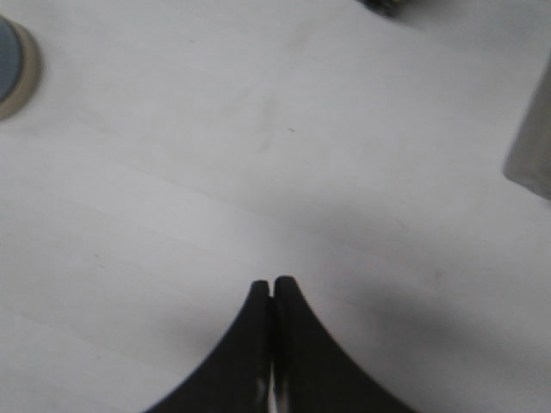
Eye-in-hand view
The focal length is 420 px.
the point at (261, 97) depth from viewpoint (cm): 25.2
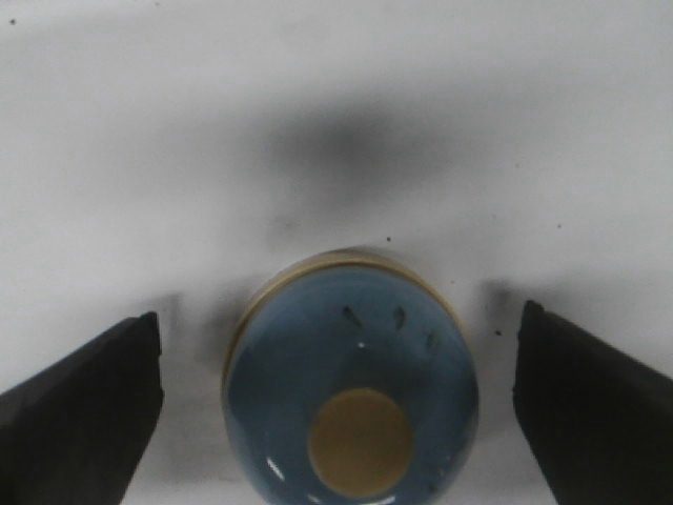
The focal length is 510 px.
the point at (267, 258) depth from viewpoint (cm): 14.0
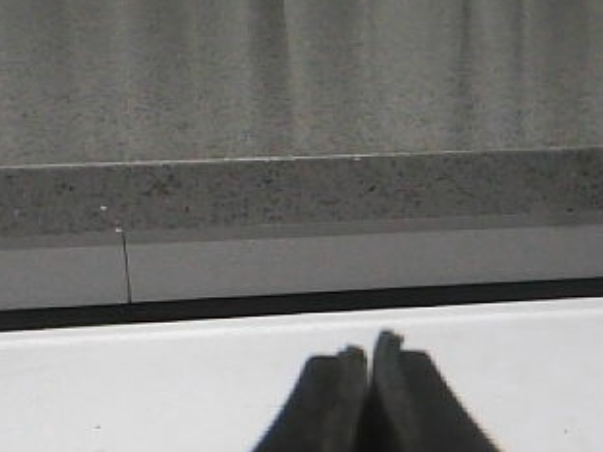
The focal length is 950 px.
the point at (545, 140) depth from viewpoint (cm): 51.7
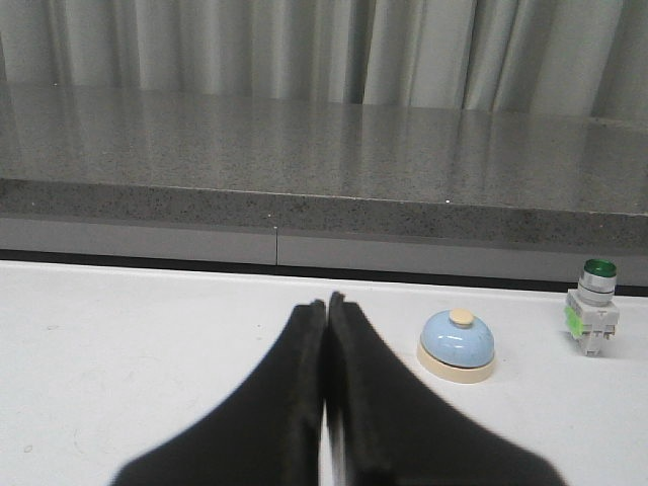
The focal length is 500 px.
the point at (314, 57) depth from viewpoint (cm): 109.7
